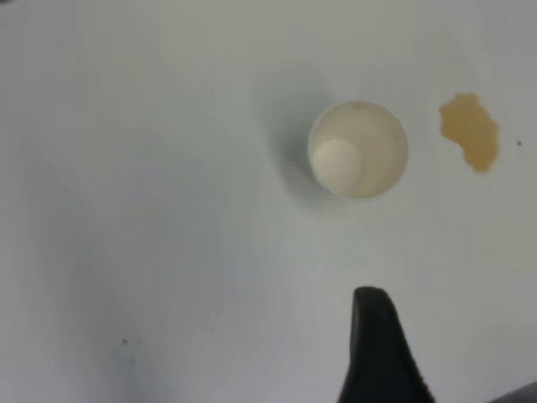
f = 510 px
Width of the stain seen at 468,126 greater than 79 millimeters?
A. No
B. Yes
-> A
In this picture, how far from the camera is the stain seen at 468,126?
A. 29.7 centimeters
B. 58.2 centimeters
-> B
